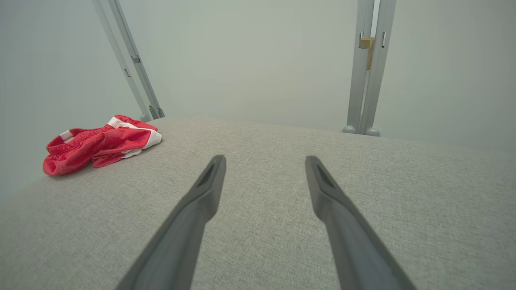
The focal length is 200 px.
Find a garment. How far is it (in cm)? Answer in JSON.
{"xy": [99, 142], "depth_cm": 35.0}
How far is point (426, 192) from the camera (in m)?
0.215
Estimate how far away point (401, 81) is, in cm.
50.5
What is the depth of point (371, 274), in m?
0.055
